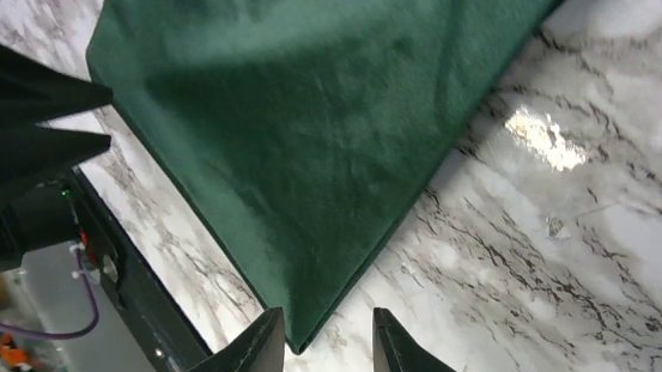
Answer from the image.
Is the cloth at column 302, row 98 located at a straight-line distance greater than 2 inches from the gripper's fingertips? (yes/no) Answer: Yes
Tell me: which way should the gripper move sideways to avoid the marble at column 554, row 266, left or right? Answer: Left
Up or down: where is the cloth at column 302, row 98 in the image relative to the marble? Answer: Up
